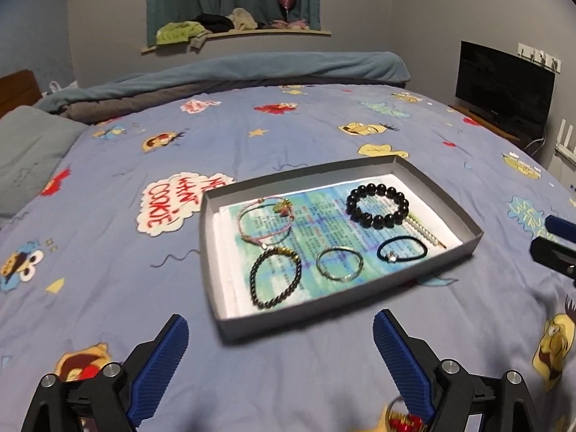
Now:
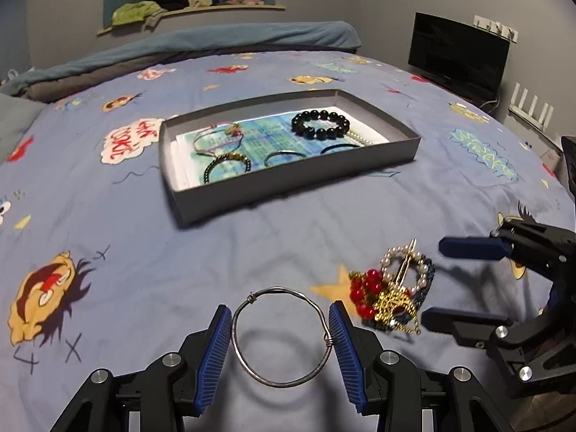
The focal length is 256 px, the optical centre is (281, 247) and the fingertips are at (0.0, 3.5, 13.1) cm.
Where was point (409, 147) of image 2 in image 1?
[471, 246]
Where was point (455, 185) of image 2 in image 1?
[510, 292]
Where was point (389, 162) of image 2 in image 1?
[448, 263]
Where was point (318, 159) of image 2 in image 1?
[377, 281]
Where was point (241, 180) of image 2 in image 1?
[293, 309]
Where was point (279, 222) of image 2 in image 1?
[328, 353]
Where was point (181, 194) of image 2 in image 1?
[227, 321]
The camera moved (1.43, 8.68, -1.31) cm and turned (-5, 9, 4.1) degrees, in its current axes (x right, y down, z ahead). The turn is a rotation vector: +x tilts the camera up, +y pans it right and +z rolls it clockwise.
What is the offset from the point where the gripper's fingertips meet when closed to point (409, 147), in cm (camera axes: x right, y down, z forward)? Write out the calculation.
Same point in image 1: (471, 246)
Lens distortion: too large to triangulate
Estimated depth: about 26.8 cm
Right of the camera: about 15.6 cm
Down from the camera: about -12.3 cm
From the fingertips = (right, down, depth) - fingertips = (15.6, -12.3, 26.8) - (0.0, 3.5, 13.1) = (15.6, -15.8, 13.7) cm
Between the fingers? no
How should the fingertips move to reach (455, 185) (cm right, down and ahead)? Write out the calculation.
Same point in image 1: (510, 292)
Lens distortion: too large to triangulate
Estimated depth: about 24.8 cm
Right of the camera: about 20.8 cm
Down from the camera: about -7.4 cm
From the fingertips = (right, down, depth) - fingertips = (20.8, -7.4, 24.8) - (0.0, 3.5, 13.1) = (20.8, -10.9, 11.7) cm
Between the fingers? no
